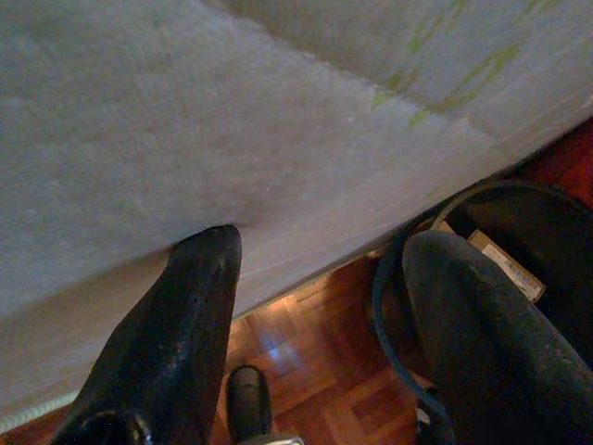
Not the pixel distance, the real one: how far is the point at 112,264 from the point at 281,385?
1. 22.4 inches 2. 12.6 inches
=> 1. 22.4 inches
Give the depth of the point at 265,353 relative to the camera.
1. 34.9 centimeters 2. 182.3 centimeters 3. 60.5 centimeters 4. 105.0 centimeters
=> 3. 60.5 centimeters
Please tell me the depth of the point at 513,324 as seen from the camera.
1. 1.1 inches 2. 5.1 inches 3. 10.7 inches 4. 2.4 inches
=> 4. 2.4 inches
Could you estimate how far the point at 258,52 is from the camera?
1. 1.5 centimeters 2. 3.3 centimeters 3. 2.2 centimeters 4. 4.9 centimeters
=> 4. 4.9 centimeters
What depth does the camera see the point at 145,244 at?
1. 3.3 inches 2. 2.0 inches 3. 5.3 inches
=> 1. 3.3 inches
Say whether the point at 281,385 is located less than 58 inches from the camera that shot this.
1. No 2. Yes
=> 2. Yes
